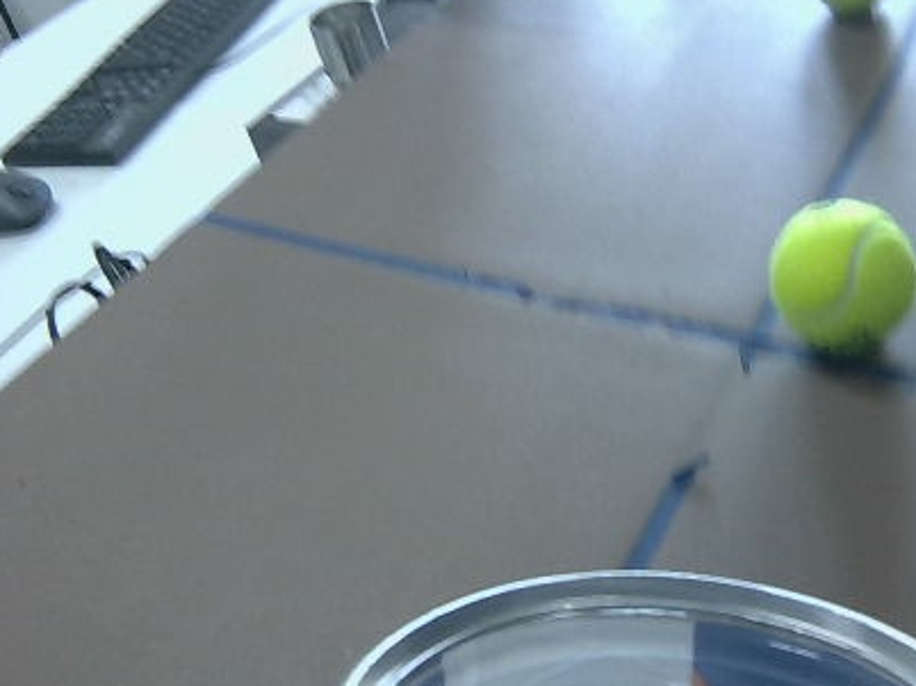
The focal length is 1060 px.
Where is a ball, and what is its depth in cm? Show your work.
Location: (844, 267)
Edges: (844, 199), (844, 354)
Apparent span = 354 - 199 = 155 px
Actual span ≈ 7.3 cm
Distance from the camera = focal length × actual span / apparent span = 1060 × 7.3 / 155 = 49.9 cm
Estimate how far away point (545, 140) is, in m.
0.725
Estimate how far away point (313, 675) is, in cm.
43.1
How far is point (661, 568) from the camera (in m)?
0.444
